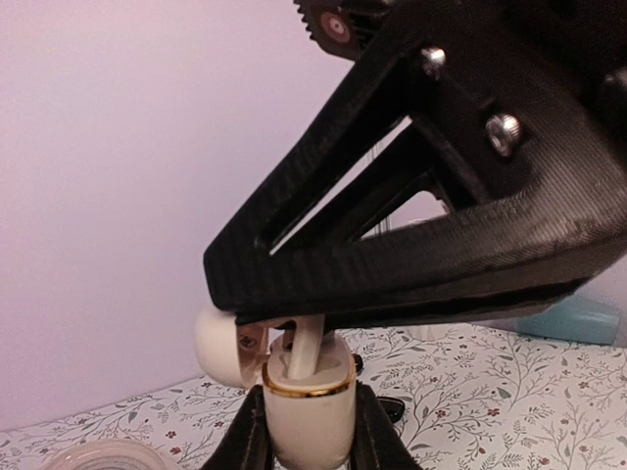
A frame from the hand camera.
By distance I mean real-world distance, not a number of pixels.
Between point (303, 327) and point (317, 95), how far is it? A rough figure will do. Roughly 753 mm.
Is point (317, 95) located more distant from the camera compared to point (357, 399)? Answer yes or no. Yes.
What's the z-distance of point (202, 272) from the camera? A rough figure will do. Roughly 582 mm.
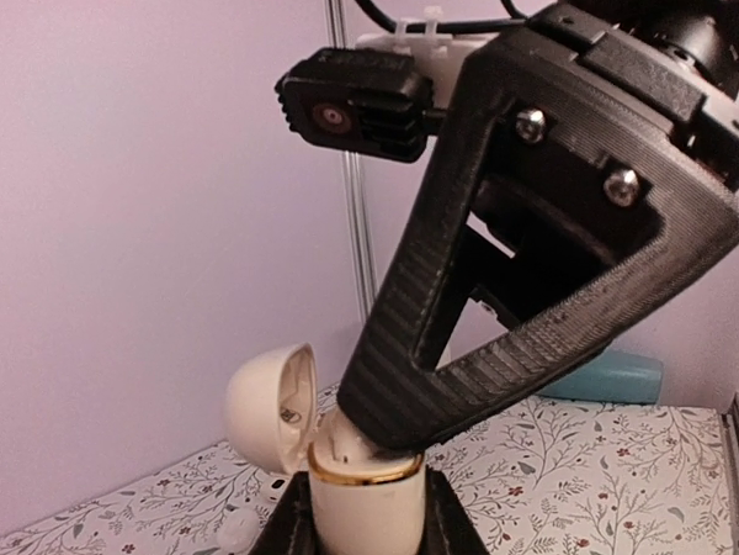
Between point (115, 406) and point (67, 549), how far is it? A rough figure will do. Roughly 214 mm.
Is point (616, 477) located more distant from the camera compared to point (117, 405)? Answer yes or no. No.
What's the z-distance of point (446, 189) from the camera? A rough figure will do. Roughly 72 mm.
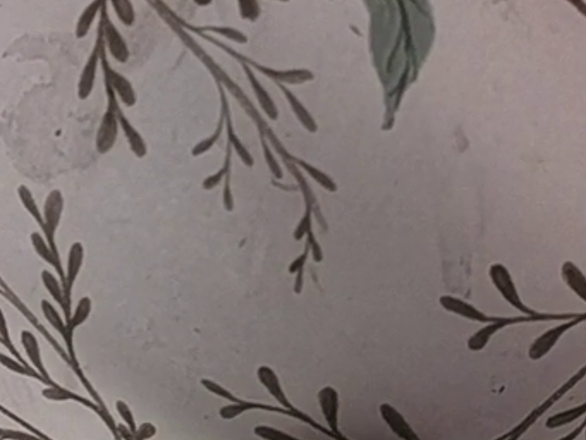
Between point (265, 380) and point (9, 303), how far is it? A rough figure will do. Roughly 48 mm.
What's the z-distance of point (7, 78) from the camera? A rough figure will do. Roughly 83 mm.
